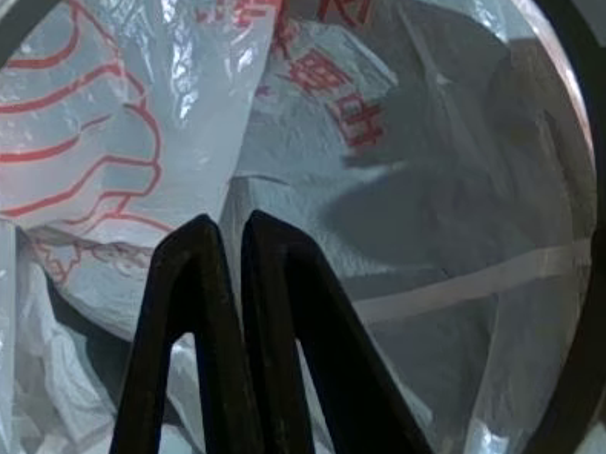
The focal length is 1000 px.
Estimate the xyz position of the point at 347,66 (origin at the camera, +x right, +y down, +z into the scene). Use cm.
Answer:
(1.2, -5.0, 32.2)

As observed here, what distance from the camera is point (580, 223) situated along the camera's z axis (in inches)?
12.45

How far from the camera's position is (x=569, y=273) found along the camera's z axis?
32.0 centimetres

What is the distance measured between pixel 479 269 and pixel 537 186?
3.1 centimetres

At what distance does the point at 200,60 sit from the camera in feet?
0.99

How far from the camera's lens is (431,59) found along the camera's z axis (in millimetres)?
313

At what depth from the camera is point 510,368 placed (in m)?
0.32

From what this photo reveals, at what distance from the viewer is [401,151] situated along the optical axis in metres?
0.33

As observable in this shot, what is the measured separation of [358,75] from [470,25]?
38 millimetres

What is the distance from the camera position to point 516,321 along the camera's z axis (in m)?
0.32

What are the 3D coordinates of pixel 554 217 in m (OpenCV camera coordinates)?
(0.073, -0.002, 0.317)

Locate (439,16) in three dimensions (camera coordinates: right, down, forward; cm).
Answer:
(3.7, -6.0, 30.3)

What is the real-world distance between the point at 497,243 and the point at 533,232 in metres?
0.01

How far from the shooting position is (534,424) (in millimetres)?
325

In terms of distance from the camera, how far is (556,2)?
0.949 ft

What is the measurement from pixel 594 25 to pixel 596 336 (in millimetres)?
94
